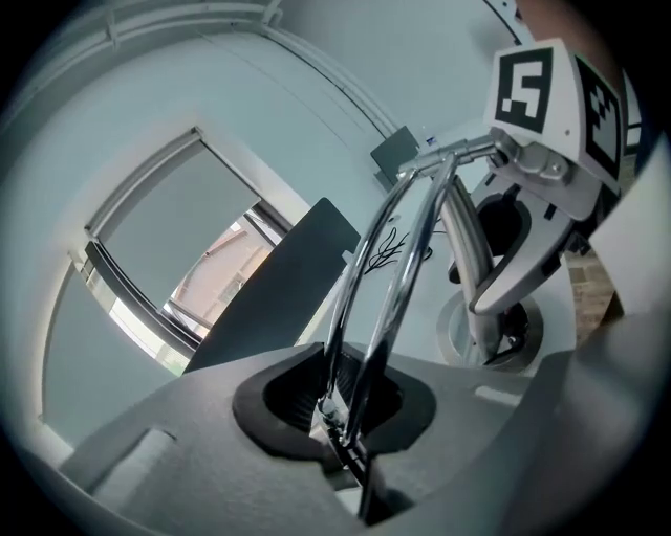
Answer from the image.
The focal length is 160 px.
[request] Pixel (233, 357) closer than pixel (349, 191)? Reply YES or NO.
[reply] YES.
[request] Pixel (308, 220) closer than pixel (367, 219)? Reply YES or NO.
[reply] YES.
[request] Pixel (238, 319) closer than pixel (288, 244)? Reply YES or NO.
[reply] YES.
[request] If I drew a straight line from pixel (224, 134) to pixel (233, 357), how long would it be? Use mm.
[reply] 863 millimetres.
